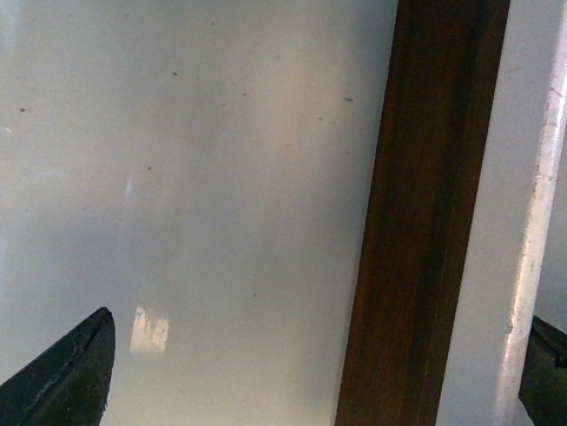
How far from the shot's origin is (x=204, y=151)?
230 millimetres

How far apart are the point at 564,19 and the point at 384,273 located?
0.200 m

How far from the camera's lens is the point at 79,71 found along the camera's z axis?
0.198 m

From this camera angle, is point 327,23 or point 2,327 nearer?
point 2,327

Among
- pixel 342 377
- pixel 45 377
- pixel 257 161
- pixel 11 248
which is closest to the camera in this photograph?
pixel 45 377

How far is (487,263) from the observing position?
89 millimetres

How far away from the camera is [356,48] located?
0.906ft

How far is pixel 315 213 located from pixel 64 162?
0.133m

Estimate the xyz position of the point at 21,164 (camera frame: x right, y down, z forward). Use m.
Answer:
(-0.107, -0.020, 0.187)

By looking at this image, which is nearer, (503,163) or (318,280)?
(503,163)

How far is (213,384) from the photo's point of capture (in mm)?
239

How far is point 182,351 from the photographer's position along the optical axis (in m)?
0.229

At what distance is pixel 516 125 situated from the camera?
0.090 m

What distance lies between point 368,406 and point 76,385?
22.0cm

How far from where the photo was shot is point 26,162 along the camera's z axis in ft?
0.616

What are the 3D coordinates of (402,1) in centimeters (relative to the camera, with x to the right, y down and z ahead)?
(7.3, -12.9, 29.0)

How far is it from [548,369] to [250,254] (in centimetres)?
17.2
